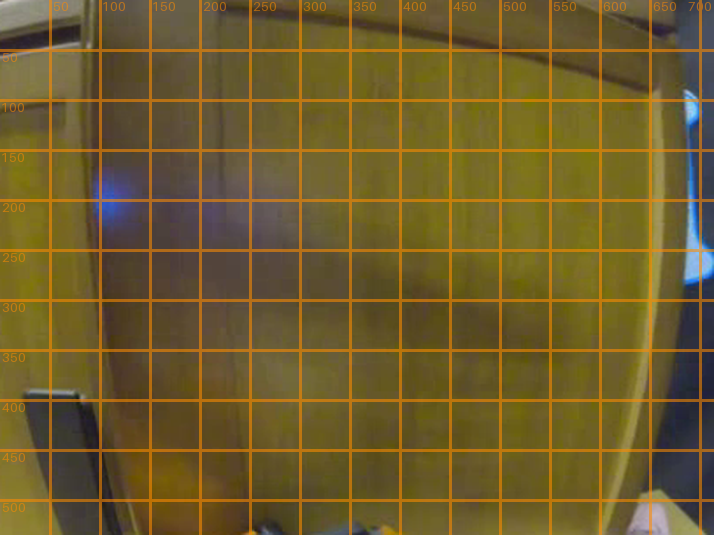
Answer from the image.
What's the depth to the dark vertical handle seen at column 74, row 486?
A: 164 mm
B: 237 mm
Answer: B
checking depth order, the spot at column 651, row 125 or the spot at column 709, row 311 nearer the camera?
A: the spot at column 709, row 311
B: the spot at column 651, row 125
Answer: B
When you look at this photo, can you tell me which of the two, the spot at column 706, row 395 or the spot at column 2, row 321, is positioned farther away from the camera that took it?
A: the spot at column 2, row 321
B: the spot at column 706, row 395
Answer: B
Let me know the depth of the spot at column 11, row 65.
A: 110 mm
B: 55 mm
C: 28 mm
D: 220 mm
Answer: D
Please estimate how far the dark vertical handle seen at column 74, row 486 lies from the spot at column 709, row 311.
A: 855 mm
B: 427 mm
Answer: A
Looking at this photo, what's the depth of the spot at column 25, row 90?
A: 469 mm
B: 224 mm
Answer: B
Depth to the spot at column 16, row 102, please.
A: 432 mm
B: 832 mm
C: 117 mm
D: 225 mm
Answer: D
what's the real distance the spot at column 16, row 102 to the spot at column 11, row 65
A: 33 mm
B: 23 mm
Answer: B
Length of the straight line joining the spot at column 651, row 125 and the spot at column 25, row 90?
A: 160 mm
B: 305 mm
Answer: B
